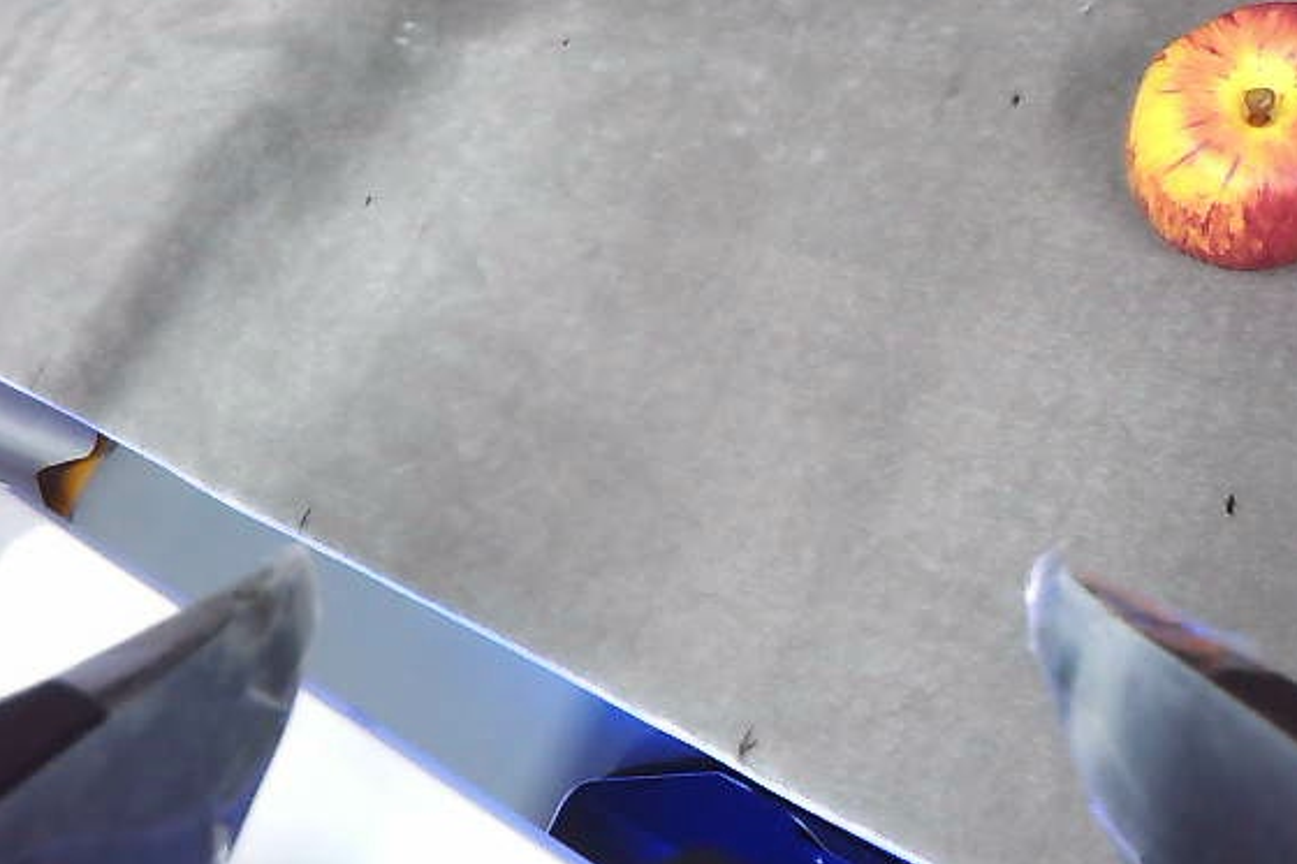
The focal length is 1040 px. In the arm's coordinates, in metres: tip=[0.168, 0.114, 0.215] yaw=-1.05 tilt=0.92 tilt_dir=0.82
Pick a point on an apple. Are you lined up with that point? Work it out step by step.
Apple: pixel (1263, 135)
Going straight down, the gripper lands at: (936, 793)
Error right in the image ≈ 0.114 m
Error up in the image ≈ 0.153 m
Image right, in the arm's axes = (cos(yaw), sin(yaw)) = (cos(-1.05), sin(-1.05)) = (0.498, -0.867)
Image up, in the arm's axes = (-sin(yaw), cos(yaw)) = (0.867, 0.498)
Move = error right × image right + error up × image up = 0.114 × (0.498, -0.867) + 0.153 × (0.867, 0.498) = (0.189, -0.023) m
New position = tip + move = (0.168, 0.114) + (0.189, -0.023) = (0.357, 0.091) m
Distance to move = √(0.189² + (-0.023)²) = 0.190 m
Lined up (within 0.02 m)? 0.190 ≥ 0.02, so no
